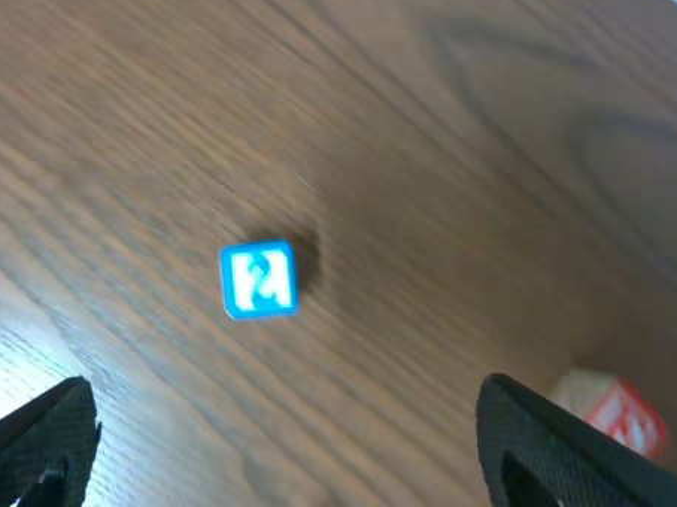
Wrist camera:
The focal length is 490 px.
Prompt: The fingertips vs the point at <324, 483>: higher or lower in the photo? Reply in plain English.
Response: In the photo, the fingertips appear higher than the point at <324, 483>.

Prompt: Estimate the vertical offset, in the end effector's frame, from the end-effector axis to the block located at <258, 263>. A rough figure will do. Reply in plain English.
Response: The up/down move of the end effector in its own frame that lines it up with the block located at <258, 263> is 1in down.

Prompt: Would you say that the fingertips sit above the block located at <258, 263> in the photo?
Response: No.

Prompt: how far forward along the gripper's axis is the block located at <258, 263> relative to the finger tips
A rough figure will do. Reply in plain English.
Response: Along the gripper's pointing direction, the block located at <258, 263> lies ahead of the fingertips by 4in.

